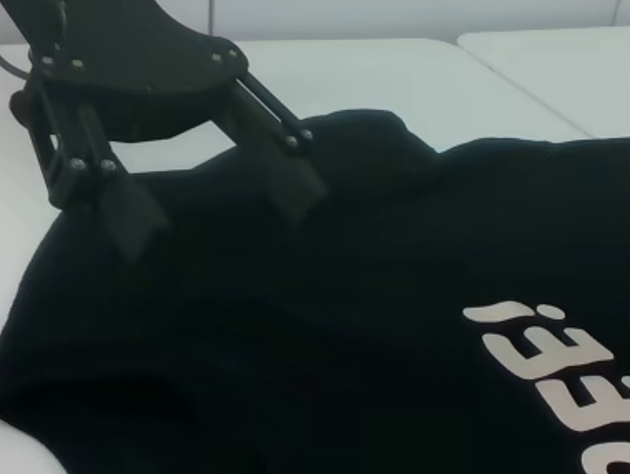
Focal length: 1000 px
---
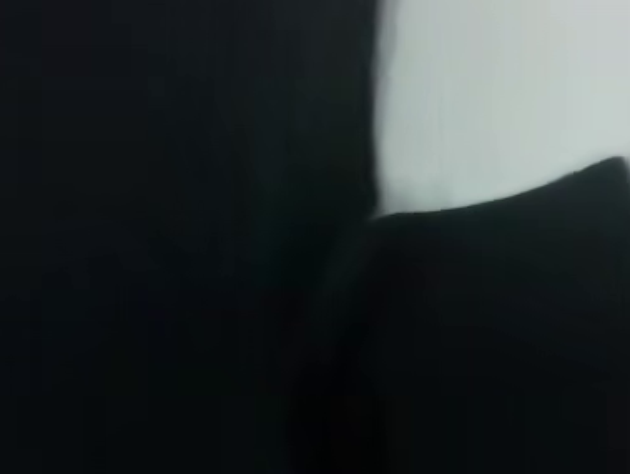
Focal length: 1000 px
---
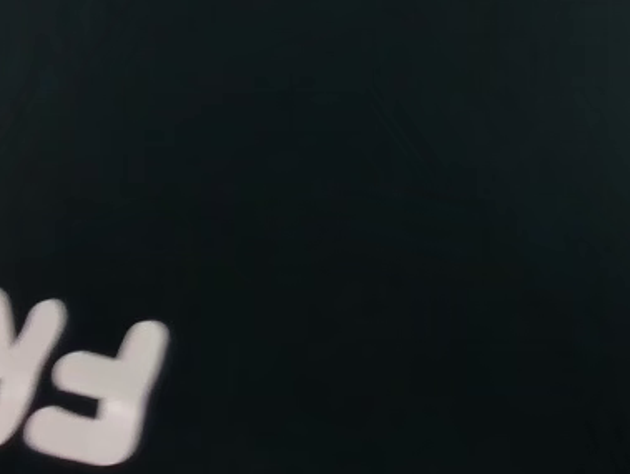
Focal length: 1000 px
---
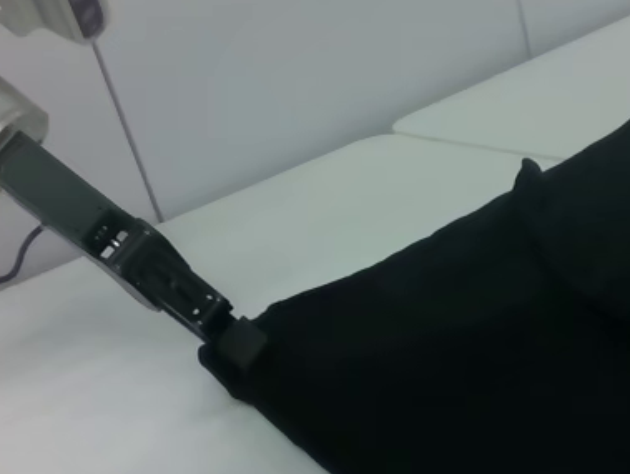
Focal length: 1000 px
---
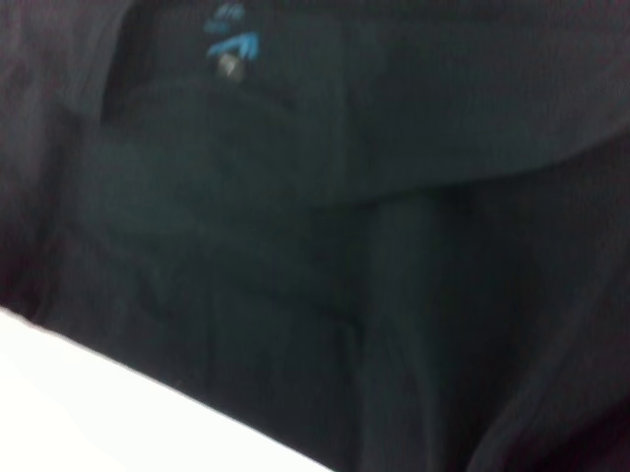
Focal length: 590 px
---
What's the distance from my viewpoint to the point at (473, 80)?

Maybe 10.3in.

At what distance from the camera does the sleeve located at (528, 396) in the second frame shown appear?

Roughly 9.4in.

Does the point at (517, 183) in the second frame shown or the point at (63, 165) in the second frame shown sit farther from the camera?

the point at (63, 165) in the second frame shown

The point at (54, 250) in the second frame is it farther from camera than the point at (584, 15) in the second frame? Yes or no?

yes

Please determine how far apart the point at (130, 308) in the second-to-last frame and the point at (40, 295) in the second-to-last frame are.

They're about 4.3in apart.

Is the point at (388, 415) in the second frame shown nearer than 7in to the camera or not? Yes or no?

no

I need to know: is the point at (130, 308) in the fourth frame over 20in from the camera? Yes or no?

yes

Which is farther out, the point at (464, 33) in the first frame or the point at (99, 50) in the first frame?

The more distant is the point at (464, 33) in the first frame.

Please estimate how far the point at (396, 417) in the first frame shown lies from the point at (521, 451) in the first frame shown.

Around 2.0in.

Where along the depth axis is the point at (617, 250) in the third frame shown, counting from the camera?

11.4in from the camera.

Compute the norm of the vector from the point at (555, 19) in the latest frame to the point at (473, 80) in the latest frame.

Around 1.6in.

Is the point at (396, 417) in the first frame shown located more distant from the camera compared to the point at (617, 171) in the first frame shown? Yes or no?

no

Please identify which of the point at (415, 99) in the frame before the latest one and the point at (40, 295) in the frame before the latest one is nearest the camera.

The point at (40, 295) in the frame before the latest one, by the look of it.

